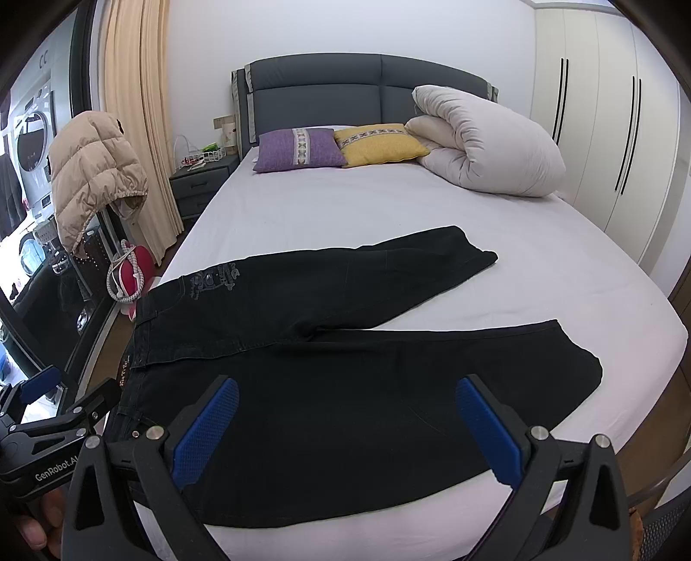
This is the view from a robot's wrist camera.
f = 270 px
The depth of the spot at pixel (468, 283) is 528 mm.
The spot at pixel (528, 183) has a depth from the camera of 1002 mm.
The estimated distance from the spot at pixel (528, 183) to the spot at pixel (410, 310) is 1126 mm.
The camera is separated from the spot at pixel (410, 310) by 469 mm.
In this image, the depth of the spot at pixel (543, 291) is roughly 510 mm.
Straight-line distance, the spot at pixel (322, 262) to the spot at pixel (543, 291): 526 mm.
The 3D distance between the spot at pixel (128, 382) and the spot at pixel (385, 99) comes to 2417 mm.
